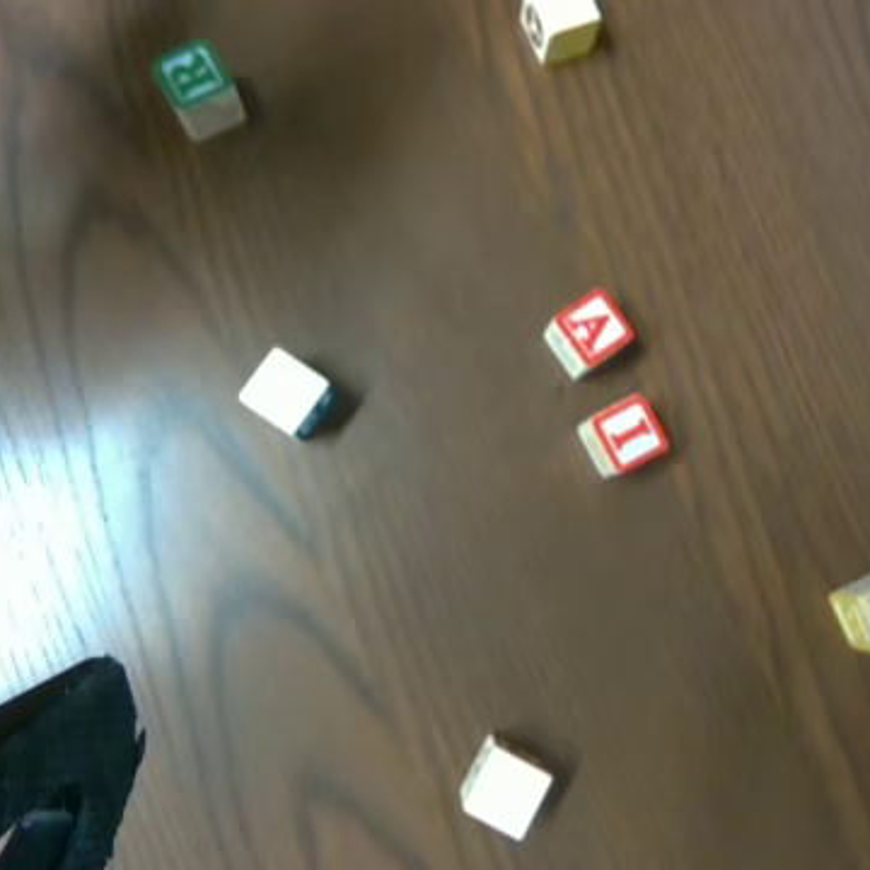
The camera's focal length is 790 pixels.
- What does the cube at (196, 83) measure across?
(A) 30 mm
(B) 46 mm
- (A) 30 mm
- What distance is the cube at (196, 83) from the camera at?
(A) 374 mm
(B) 174 mm
- (A) 374 mm
